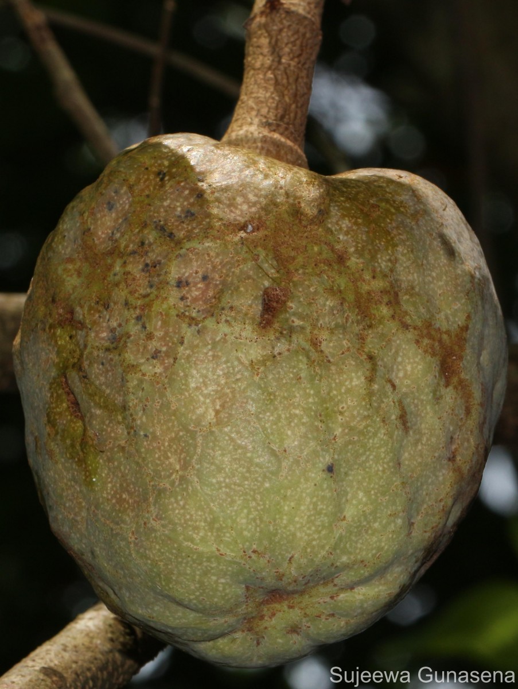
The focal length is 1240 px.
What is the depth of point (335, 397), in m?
0.24
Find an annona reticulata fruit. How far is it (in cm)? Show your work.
Pixel: (259, 390)
Opposite edges: (250, 664), (263, 159)
Size in pixels = √((263 − 250)² + (664 − 159)²) = 505 px
True size ≈ 10.0 cm
Distance from the camera = focal length × true size ÷ size in pixels = 1240 × 10.0 ÷ 505 = 24.6 cm
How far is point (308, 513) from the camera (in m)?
0.24
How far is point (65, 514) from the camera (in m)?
0.25
